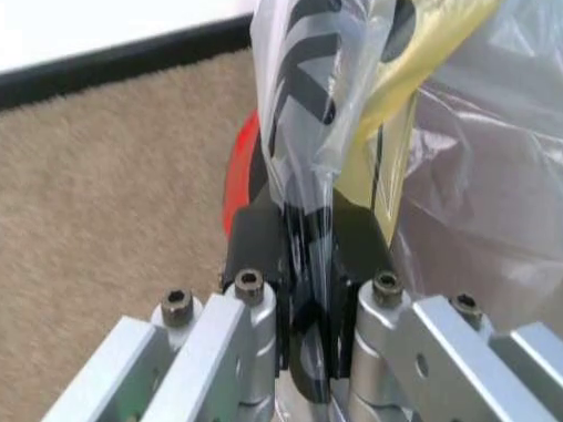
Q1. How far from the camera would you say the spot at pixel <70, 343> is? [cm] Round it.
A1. about 39 cm

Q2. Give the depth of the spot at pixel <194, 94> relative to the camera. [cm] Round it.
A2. about 49 cm

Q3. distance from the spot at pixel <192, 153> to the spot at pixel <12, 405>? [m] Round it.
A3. about 0.28 m

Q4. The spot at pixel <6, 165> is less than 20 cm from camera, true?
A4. nope

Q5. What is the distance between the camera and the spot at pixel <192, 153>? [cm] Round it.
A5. about 47 cm

